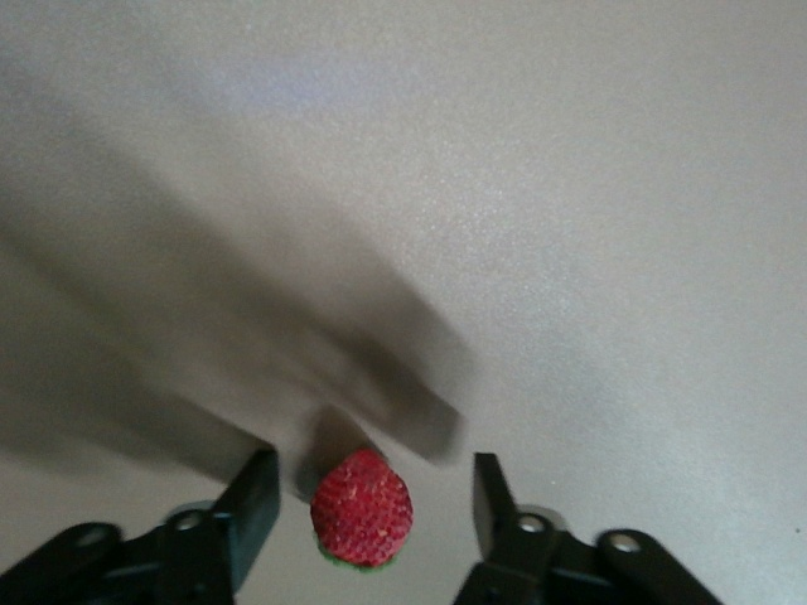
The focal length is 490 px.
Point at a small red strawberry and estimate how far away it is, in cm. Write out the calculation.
Pixel: (359, 504)
Edges: (326, 476), (399, 549)
Size in the image = sqrt((399 - 326)^2 + (549 - 476)^2) = 103 px
Actual size: about 3.0 cm
Distance from the camera = focal length * actual size / size in the image = 490 * 3.0 / 103 = 14.3 cm
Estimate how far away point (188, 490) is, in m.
0.148
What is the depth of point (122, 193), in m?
0.112
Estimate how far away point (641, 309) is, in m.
0.153
